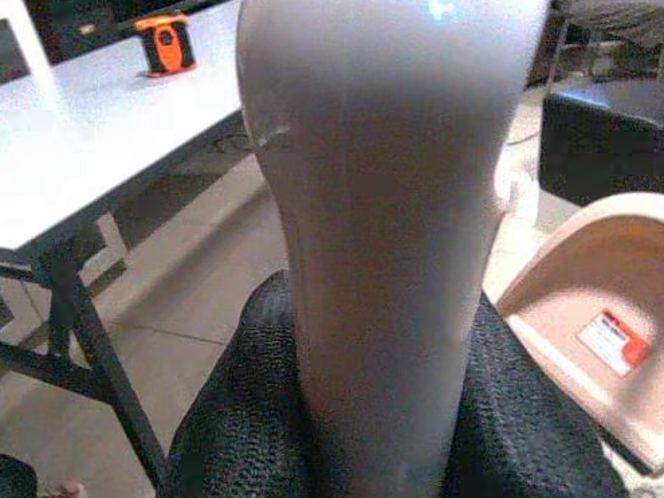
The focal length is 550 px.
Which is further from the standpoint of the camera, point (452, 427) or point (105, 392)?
point (105, 392)

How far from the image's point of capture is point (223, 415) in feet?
0.196

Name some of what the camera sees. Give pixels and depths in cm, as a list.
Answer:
- tan dustpan (632, 328): 66.4 cm

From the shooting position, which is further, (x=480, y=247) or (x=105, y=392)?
(x=105, y=392)

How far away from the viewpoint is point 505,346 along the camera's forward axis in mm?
69

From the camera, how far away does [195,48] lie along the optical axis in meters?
1.025

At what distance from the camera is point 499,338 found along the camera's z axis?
0.069 m

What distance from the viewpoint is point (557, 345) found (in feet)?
2.360

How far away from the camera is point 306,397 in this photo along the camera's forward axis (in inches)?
2.47

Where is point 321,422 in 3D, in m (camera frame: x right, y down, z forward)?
(-0.001, 0.020, 0.061)

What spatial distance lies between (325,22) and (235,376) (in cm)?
4.2

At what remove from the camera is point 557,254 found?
695mm

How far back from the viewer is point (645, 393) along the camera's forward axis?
654 millimetres

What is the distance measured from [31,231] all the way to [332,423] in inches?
16.73

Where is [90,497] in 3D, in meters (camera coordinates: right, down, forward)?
(-0.436, 0.449, 0.962)
